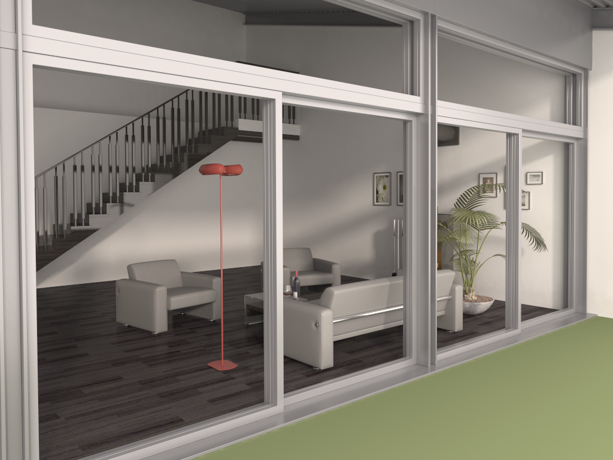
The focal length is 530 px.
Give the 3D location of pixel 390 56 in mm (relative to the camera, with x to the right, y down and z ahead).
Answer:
(1449, -2643, 9141)

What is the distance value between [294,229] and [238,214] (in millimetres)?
1249

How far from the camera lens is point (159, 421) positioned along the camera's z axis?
357cm

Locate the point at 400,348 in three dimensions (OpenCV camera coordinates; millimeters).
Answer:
(925, 1376, 5236)

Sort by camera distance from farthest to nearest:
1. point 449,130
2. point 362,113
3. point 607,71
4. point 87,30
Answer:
point 87,30
point 449,130
point 607,71
point 362,113

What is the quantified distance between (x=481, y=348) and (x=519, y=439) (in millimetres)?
1943

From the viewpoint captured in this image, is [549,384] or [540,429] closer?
[540,429]

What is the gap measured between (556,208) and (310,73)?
18.5ft

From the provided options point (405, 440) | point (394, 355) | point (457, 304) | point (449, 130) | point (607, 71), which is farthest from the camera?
point (449, 130)

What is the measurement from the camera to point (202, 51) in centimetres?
1183

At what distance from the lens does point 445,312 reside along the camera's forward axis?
19.2 ft

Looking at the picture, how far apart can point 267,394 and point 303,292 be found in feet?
15.2

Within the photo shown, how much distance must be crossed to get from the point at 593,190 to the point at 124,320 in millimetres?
5930

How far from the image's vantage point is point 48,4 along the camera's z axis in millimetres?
9787

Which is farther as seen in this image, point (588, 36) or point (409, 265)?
point (588, 36)

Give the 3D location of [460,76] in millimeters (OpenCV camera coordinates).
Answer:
(2343, -2020, 8093)

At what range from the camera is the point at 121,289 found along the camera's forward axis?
20.2 ft

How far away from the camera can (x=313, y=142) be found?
10.7m

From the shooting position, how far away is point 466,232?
23.2ft

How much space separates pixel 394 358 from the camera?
4928 mm

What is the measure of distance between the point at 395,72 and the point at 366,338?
5120mm

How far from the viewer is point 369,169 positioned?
9.59 metres
